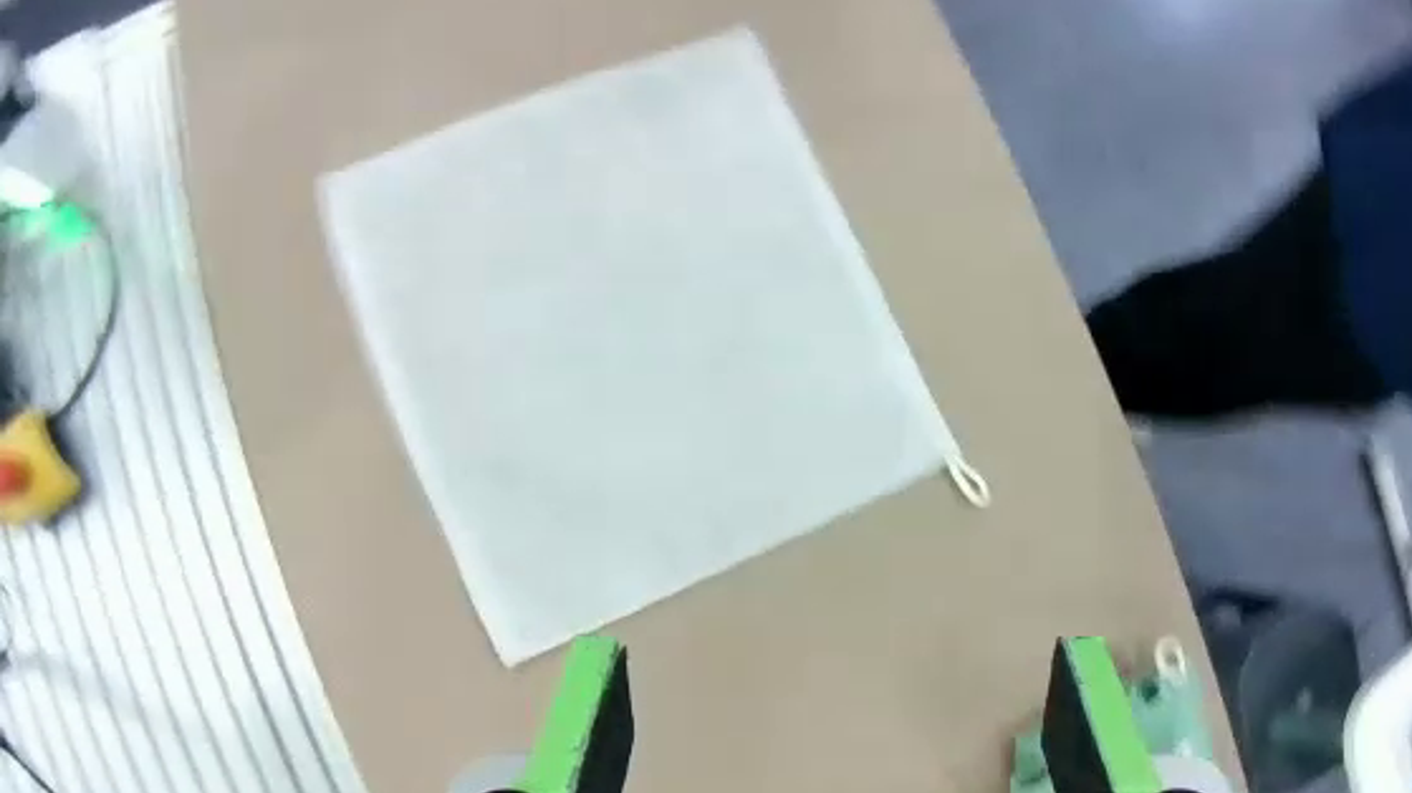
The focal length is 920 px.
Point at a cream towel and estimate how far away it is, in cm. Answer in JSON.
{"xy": [635, 327], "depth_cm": 59.7}
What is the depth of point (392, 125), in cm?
57.8
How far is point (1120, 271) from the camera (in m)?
1.74
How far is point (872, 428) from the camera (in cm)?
62.4
